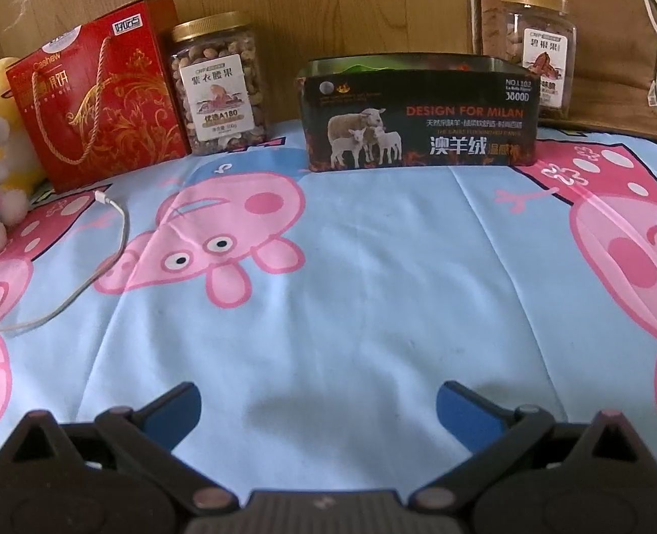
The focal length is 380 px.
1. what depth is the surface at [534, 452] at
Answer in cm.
6.9 cm.
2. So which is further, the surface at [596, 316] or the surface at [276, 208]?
The surface at [276, 208].
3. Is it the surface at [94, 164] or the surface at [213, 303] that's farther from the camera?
The surface at [94, 164].
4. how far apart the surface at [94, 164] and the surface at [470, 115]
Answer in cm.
40.8 cm.
